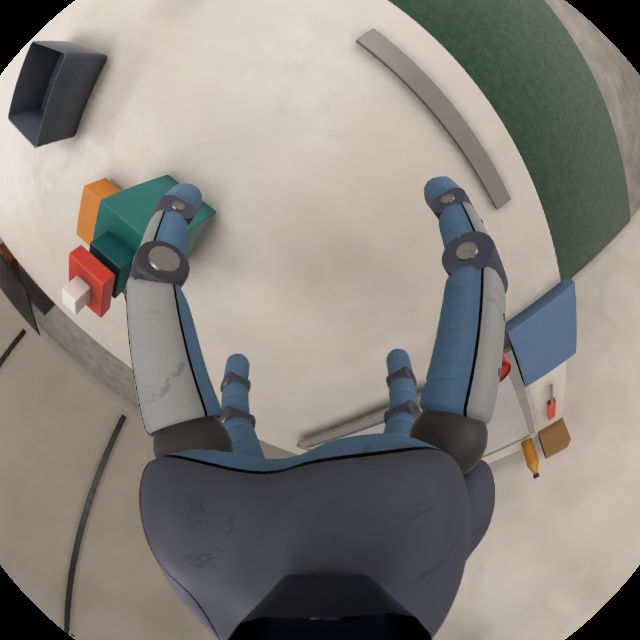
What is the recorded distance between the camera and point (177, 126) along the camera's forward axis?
0.683 feet

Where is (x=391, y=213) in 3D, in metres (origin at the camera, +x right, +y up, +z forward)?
(0.091, 0.136, 0.281)

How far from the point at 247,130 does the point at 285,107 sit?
0.05m

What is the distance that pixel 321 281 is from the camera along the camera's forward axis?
35.6cm

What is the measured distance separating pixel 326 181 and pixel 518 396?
690mm

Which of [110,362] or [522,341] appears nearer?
[522,341]

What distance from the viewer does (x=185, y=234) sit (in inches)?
2.92

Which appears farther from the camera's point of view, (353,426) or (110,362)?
(110,362)

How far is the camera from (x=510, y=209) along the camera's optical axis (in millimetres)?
246

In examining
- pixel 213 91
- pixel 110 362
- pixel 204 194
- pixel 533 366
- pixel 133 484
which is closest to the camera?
pixel 213 91

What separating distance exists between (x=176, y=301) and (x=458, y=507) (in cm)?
7.2

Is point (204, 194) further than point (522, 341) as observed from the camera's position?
No

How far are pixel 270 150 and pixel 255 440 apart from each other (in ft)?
0.97

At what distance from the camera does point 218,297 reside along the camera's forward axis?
0.39m

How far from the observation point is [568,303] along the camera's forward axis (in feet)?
0.97

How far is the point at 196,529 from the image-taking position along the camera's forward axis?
2.5cm

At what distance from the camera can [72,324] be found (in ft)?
6.56

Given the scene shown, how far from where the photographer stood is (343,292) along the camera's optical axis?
365 millimetres

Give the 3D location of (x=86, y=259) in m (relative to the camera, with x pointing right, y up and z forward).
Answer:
(-0.211, 0.055, 0.142)

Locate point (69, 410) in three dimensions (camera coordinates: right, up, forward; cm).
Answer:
(-125.7, -45.4, 68.7)

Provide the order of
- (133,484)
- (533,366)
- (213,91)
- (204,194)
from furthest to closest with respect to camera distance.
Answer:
(133,484), (533,366), (204,194), (213,91)

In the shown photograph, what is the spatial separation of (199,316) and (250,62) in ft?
1.37

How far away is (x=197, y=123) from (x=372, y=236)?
281mm
